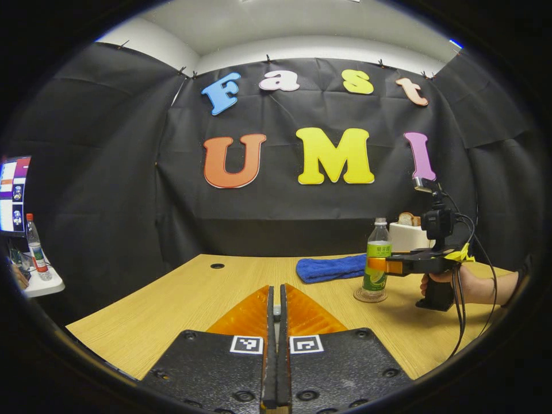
<question>Determine whether pixel (241,282) is positioned at a distance of less than 400mm from the camera. True or false?</question>
<answer>False</answer>
<question>Not the pixel distance, the real one: how far is pixel (398,244) from pixel (248,125) (mm)?</question>
<answer>875</answer>
<question>Tell which is farther away: pixel (398,244) or pixel (425,150).</question>
<answer>pixel (425,150)</answer>
<question>Give the depth of pixel (248,125) relative to the camera. Answer in mm.</question>
<answer>803</answer>
